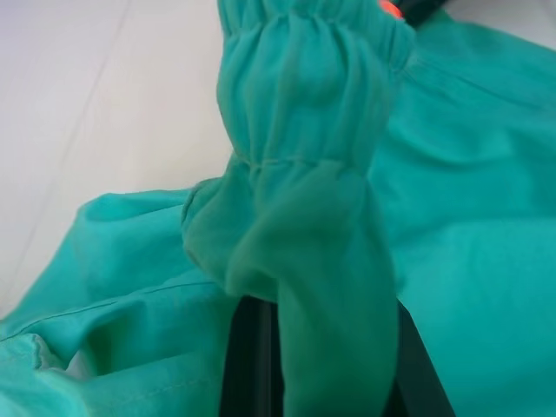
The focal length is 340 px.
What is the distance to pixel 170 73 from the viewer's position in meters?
0.275

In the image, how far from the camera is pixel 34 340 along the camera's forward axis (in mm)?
109

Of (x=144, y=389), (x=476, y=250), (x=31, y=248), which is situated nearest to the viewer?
(x=144, y=389)

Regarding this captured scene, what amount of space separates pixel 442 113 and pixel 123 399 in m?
0.177

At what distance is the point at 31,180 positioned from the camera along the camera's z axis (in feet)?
0.817

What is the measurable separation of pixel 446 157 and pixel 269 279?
0.128 meters

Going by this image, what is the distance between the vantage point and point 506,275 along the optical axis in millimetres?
145

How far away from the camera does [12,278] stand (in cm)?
21.3

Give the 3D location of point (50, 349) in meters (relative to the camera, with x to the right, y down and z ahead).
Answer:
(-0.075, 0.046, 0.112)

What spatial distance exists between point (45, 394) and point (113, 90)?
244mm

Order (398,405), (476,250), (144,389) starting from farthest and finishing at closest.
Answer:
(476,250) > (144,389) > (398,405)

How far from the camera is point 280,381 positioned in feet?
0.202

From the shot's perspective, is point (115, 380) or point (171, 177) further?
point (171, 177)

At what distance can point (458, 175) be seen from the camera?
158 mm

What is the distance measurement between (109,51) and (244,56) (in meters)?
0.289

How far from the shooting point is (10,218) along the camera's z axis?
23.6 centimetres

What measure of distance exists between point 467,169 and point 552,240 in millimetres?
45

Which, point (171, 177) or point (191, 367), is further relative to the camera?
point (171, 177)

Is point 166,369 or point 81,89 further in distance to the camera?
point 81,89

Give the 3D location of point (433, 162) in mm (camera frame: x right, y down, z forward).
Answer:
(72, -22, 159)

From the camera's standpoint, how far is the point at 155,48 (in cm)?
29.5

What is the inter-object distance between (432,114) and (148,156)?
0.596 feet

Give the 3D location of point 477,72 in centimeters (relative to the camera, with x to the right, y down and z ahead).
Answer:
(10.4, -7.2, 17.6)
